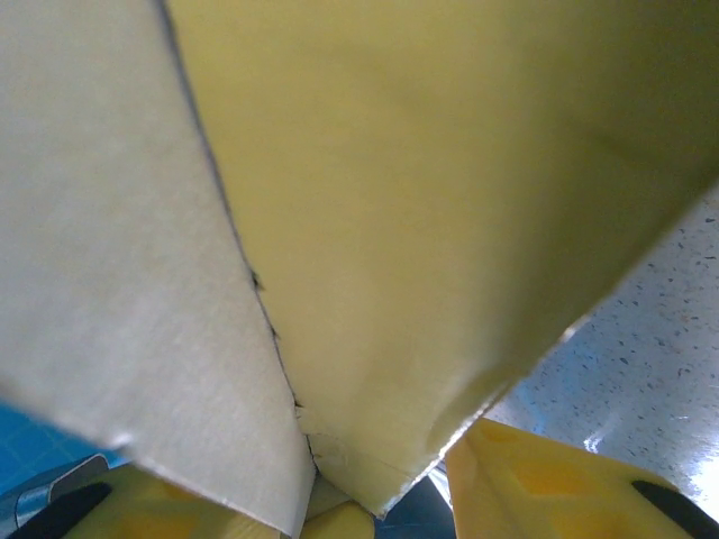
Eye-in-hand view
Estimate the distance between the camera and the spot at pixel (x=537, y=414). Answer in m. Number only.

0.310

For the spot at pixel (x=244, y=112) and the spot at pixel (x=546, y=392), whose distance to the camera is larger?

spot at pixel (x=546, y=392)

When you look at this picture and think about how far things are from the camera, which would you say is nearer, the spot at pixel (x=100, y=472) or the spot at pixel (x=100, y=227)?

spot at pixel (x=100, y=227)

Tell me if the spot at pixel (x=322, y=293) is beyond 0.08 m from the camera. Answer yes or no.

No.

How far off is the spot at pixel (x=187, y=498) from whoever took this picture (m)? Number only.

0.060

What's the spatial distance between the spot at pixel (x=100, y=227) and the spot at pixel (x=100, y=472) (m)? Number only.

0.168

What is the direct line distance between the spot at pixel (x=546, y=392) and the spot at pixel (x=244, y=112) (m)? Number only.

0.288

